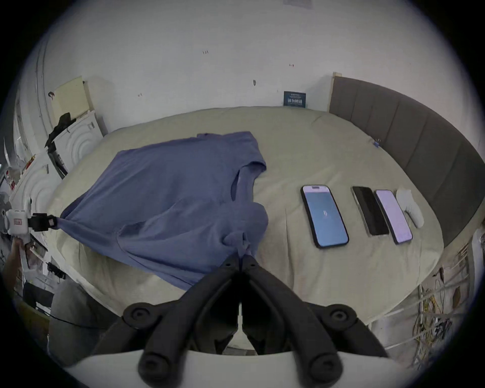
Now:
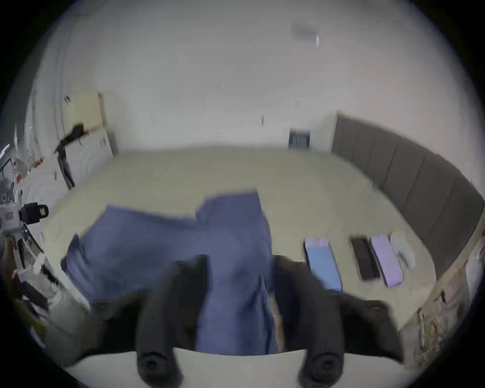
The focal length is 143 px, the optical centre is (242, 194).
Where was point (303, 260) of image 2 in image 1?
[301, 208]
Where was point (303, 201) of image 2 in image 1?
[299, 152]
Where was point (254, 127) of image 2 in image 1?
[246, 90]
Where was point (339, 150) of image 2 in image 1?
[337, 110]
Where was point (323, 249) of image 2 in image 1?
[324, 196]
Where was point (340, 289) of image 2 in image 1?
[346, 241]
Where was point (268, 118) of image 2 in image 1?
[260, 80]
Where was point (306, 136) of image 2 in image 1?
[301, 97]
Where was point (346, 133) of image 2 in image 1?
[343, 94]
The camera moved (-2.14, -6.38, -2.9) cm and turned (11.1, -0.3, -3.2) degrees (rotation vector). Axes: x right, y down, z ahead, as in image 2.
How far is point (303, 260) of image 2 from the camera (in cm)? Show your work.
Match in image 1: (301, 208)
Lens distortion: too large to triangulate
Depth by eye ≈ 29.5 cm
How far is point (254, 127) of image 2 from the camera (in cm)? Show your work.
Match in image 1: (246, 90)
Lens distortion: too large to triangulate
Depth by eye ≈ 104.7 cm
